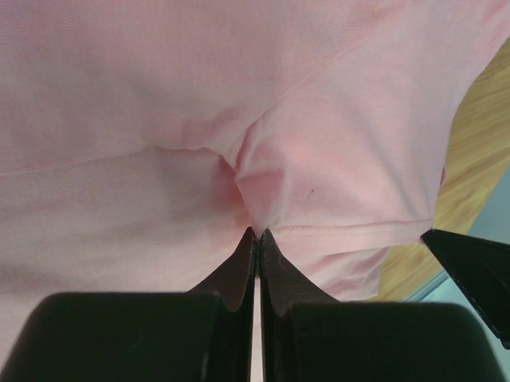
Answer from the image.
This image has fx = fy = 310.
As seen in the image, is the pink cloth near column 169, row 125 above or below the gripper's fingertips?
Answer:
above
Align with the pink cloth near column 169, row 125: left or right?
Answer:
left
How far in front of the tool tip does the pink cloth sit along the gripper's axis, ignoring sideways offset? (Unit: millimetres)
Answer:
about 7 mm
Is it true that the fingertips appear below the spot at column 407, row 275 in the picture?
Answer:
no
